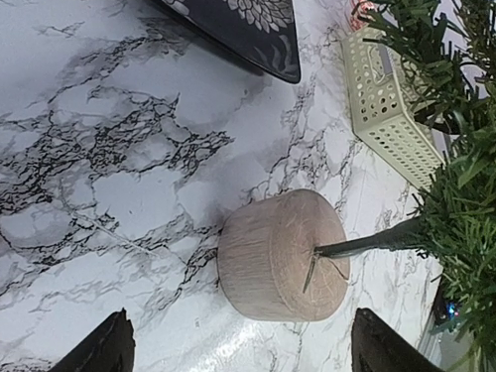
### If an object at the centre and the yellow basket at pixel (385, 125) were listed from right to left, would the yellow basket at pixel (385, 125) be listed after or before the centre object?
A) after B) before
B

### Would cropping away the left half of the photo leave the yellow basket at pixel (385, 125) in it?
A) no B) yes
B

